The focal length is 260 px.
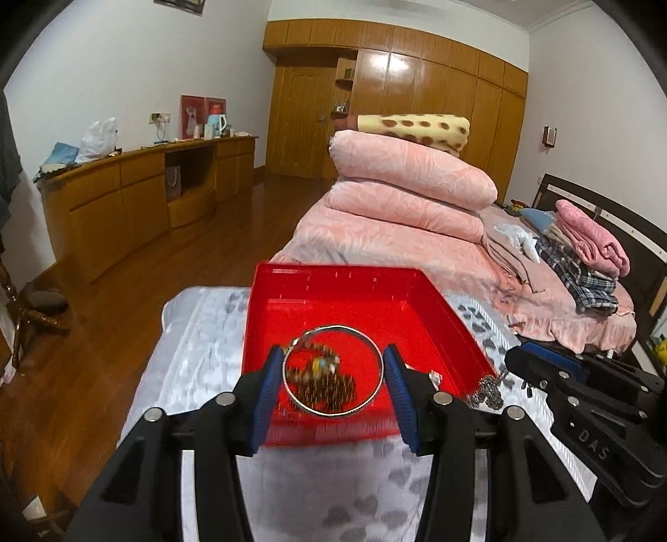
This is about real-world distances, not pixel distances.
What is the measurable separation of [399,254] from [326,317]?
0.452 m

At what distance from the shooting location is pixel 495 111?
222.2 cm

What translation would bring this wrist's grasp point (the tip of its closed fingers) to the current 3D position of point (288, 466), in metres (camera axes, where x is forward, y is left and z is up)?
(0.051, 0.040, -0.126)

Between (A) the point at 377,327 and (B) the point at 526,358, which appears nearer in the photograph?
(B) the point at 526,358

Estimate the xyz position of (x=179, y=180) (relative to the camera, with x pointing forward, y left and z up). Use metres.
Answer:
(1.477, 1.101, 0.739)

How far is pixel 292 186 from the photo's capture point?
299.9cm

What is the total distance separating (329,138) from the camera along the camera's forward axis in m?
3.238

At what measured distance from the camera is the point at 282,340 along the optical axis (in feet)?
1.036

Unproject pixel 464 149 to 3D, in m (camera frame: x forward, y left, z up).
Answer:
(2.609, -1.653, 1.695)

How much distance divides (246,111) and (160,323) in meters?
2.952

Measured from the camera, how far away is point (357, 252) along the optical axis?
745mm

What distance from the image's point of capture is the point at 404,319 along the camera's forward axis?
0.383m

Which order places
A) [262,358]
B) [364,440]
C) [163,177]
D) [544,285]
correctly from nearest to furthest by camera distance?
1. [364,440]
2. [262,358]
3. [544,285]
4. [163,177]

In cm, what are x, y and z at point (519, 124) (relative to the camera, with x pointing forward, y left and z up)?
(220.3, -245.7, 211.5)

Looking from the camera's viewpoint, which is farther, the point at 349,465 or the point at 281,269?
the point at 281,269

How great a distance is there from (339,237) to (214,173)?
5.453ft

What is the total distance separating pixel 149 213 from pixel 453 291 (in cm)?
167.3

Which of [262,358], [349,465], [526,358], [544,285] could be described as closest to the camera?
[526,358]

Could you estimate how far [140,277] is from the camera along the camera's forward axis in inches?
42.50

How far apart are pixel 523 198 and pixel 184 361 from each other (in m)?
3.413

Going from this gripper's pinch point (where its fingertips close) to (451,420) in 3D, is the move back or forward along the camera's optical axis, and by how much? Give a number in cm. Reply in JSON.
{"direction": "back", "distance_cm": 6.8}

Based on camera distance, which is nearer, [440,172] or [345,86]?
[440,172]

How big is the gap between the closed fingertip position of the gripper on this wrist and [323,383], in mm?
131

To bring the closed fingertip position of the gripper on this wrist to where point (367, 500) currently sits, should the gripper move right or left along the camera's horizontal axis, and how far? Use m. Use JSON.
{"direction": "right", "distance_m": 0.029}

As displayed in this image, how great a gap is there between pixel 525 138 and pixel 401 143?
2.972 meters

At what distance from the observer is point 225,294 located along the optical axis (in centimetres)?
36.7

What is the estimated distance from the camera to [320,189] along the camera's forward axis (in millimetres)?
3061
